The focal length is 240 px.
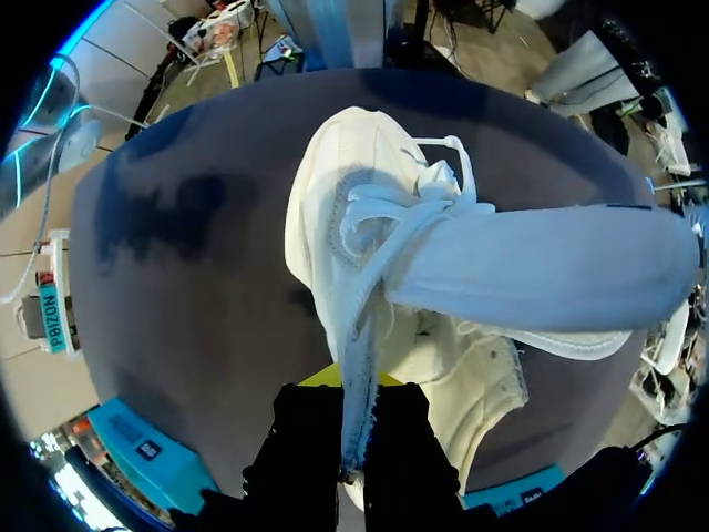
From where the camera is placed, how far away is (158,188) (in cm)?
24.7

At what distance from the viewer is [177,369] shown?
269mm

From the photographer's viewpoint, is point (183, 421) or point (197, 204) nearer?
point (197, 204)

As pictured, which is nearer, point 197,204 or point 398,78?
point 398,78

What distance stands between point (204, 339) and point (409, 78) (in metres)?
0.418

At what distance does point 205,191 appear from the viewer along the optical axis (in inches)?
9.38

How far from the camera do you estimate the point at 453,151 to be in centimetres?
20.6

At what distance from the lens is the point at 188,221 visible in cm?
24.4

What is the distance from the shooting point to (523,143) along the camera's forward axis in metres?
0.194

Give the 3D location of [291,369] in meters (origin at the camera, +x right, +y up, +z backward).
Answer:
(-0.069, -0.112, -0.244)

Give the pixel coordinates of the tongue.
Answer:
[532, 267]

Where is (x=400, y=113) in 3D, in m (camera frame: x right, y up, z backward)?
(0.052, 0.171, -0.209)

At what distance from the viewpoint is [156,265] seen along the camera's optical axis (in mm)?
257

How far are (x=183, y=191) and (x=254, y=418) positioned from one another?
327mm

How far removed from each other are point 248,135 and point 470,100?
269 millimetres

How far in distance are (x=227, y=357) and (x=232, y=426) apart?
0.131 meters

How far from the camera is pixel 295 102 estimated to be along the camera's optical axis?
0.218 metres

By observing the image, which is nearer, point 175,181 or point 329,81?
point 329,81
